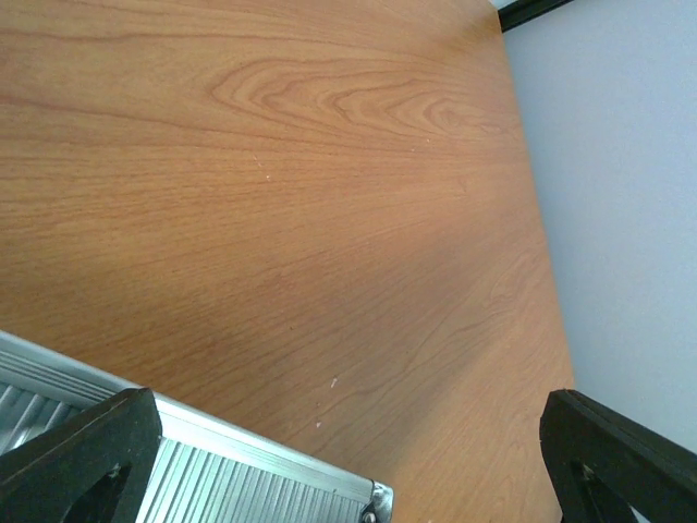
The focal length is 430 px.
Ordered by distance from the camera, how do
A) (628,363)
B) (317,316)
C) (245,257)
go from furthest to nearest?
(628,363) → (317,316) → (245,257)

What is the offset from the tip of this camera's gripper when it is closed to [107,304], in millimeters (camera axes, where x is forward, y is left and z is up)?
(44, 79, 21)

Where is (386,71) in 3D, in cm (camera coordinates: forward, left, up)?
(29.7, -2.9, 13.5)

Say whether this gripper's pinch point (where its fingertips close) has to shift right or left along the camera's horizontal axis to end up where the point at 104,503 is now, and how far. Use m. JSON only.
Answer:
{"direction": "left", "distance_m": 0.046}

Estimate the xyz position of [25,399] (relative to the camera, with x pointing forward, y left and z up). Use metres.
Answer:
(0.091, 0.069, -0.029)

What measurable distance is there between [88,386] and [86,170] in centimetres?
7.6

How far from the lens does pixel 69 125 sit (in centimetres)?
13.6

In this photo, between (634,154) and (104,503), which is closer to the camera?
(104,503)

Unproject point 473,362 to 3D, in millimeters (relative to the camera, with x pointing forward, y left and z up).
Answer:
(359, -109, -83)

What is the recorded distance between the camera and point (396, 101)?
0.31 metres

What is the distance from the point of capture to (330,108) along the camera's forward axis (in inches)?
9.63

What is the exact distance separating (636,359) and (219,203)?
0.68 m

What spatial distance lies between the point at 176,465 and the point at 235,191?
114 mm

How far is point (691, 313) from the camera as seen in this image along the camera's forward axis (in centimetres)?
57.9

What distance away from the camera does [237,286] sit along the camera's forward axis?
0.18 metres

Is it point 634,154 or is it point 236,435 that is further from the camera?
point 634,154

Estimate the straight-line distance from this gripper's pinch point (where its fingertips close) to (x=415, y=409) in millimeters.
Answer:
200

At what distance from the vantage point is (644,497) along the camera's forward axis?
0.211 ft

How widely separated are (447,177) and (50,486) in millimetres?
341

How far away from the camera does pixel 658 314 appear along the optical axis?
60.1 centimetres

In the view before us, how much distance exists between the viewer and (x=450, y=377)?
32.3 centimetres

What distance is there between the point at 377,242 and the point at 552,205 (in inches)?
20.02

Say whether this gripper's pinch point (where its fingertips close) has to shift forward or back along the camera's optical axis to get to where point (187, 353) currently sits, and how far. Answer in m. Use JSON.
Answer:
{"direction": "forward", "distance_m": 0.064}

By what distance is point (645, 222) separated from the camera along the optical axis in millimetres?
596

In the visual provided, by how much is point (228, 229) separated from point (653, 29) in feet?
2.19

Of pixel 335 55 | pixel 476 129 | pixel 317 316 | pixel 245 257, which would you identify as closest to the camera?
pixel 245 257
